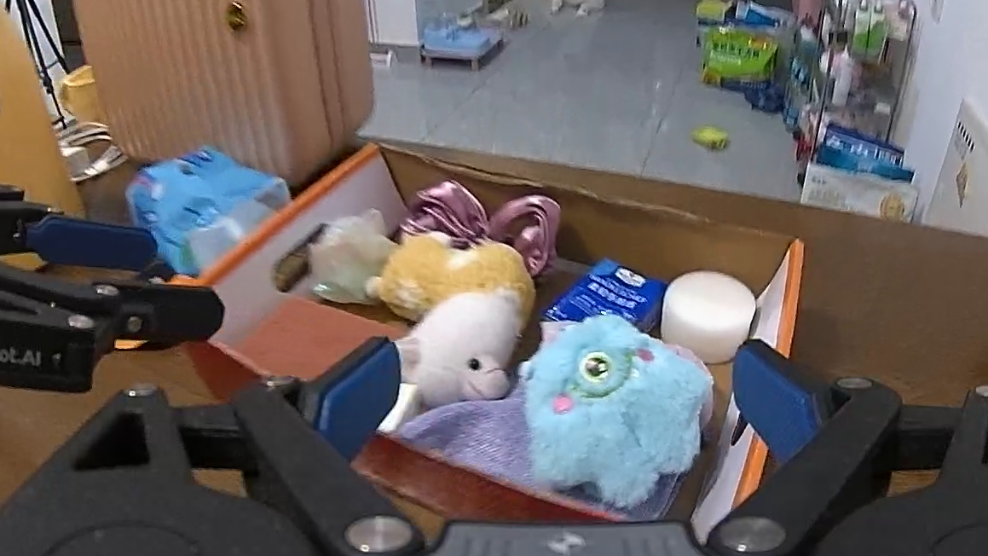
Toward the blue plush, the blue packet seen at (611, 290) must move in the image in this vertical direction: down.
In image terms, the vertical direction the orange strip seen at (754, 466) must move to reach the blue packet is up.
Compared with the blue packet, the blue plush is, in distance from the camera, closer.
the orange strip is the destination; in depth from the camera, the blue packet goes closer
